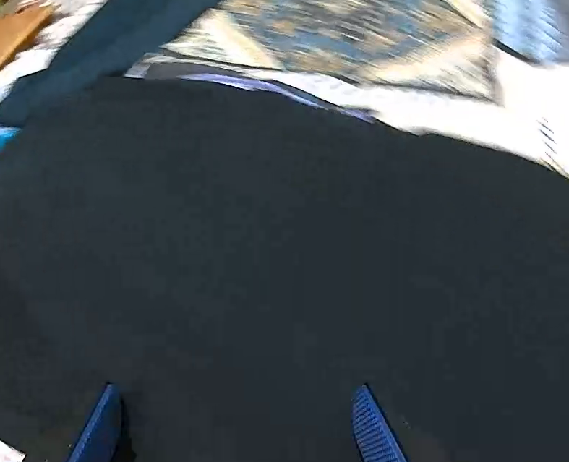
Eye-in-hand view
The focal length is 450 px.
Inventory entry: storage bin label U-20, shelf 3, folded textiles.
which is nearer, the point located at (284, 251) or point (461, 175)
point located at (284, 251)
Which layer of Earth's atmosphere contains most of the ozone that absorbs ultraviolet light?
Most of that ozone is in the stratosphere.
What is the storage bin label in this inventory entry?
The storage bin label is U-20.
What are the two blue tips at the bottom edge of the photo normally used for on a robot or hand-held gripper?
Gripping and holding objects
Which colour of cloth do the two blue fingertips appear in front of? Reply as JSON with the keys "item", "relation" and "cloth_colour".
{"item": "blue fingertips", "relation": "in front of", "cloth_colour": "black"}
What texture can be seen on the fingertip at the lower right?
It has a row of fine parallel ridges.
